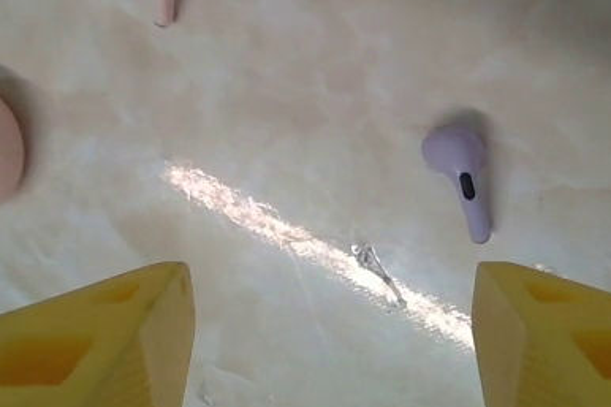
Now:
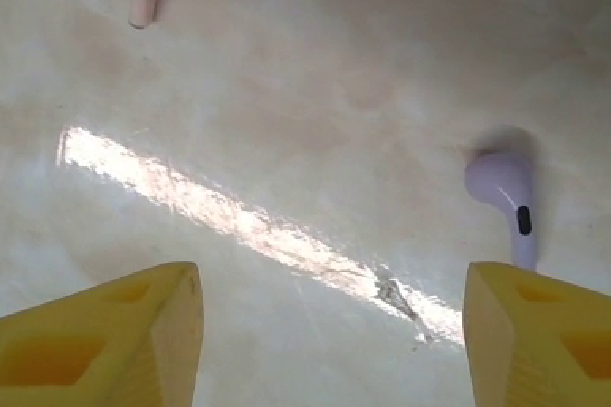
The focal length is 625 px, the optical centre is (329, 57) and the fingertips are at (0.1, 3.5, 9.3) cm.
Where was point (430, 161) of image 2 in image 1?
[397, 138]
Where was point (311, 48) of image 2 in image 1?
[296, 41]
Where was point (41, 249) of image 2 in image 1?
[90, 215]
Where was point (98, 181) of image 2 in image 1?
[133, 157]
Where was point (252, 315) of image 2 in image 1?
[253, 275]
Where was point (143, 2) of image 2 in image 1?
[163, 5]
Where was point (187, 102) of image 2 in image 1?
[200, 89]
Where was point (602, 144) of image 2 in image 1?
[547, 121]
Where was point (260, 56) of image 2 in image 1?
[256, 49]
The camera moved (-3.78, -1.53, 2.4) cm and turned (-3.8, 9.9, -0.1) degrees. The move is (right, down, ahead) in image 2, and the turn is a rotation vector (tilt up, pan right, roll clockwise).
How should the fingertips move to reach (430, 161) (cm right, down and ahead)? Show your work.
Same point in image 1: (397, 138)
Lens distortion: small
With the camera's turn undone = (397, 138) rotated by (3.8, -9.9, 0.1) degrees = (288, 96)
Disparity in x = 288 - 430 = -142 px
Pixels from centre = 288 - 329 = -41 px
Depth = (focal length * move right - pixels from centre * move ahead) / disparity = (625 * (-3.78) - (-41) * 2.4) / (-142) = (-2362.5 - (-98.4)) / (-142) = -2264.1 / (-142) = 15.9 cm
Right of the camera = (x - centre x) * depth / focal length = (430 - 329) * 15.9 / 625 = 2.6 cm
Down from the camera = (y - centre y) * depth / focal length = (161 - 57) * 15.9 / 625 = 2.6 cm
From the fingertips = (right, down, depth) - fingertips = (2.6, 2.6, 15.9) - (0.1, 3.5, 9.3) = (2.5, -0.9, 6.6) cm
Would closing now pinch that exact spot? no
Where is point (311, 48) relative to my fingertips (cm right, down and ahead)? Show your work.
Same point in image 1: (296, 41)
Lens distortion: small
With the camera's turn undone = (296, 41) rotated by (3.8, -9.9, 0.1) degrees = (185, -2)
Disparity in x = 185 - 311 = -126 px
Pixels from centre = 185 - 329 = -144 px
Depth = (focal length * move right - pixels from centre * move ahead) / disparity = (625 * (-3.78) - (-144) * 2.4) / (-126) = (-2362.5 - (-345.6)) / (-126) = -2016.9 / (-126) = 16.0 cm
Right of the camera = (x - centre x) * depth / focal length = (311 - 329) * 16.0 / 625 = -0.5 cm
Down from the camera = (y - centre y) * depth / focal length = (48 - 57) * 16.0 / 625 = -0.2 cm
From the fingertips = (right, down, depth) - fingertips = (-0.5, -0.2, 16.0) - (0.1, 3.5, 9.3) = (-0.6, -3.7, 6.7) cm
Would closing now pinch that exact spot? no
